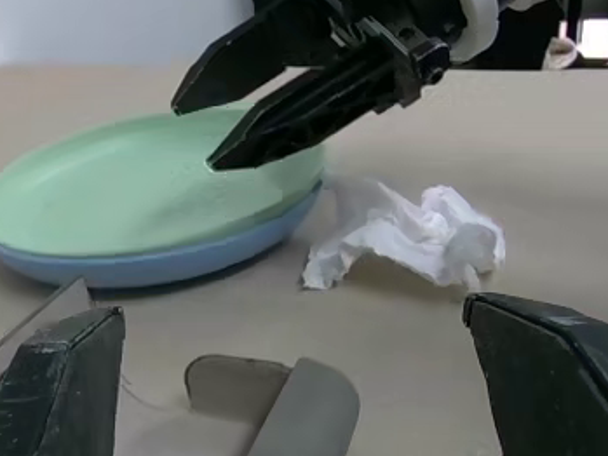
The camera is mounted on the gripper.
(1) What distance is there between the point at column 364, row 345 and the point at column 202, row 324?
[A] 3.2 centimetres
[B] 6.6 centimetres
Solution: [B]
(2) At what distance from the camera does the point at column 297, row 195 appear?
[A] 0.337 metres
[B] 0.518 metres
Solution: [A]
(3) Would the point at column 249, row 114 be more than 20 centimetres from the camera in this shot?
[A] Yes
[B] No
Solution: [A]
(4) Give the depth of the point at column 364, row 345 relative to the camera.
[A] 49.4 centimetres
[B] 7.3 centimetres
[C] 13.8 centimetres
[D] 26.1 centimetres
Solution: [D]
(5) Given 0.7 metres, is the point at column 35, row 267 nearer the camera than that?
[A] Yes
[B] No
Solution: [A]
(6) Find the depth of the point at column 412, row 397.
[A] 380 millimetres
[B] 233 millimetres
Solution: [B]
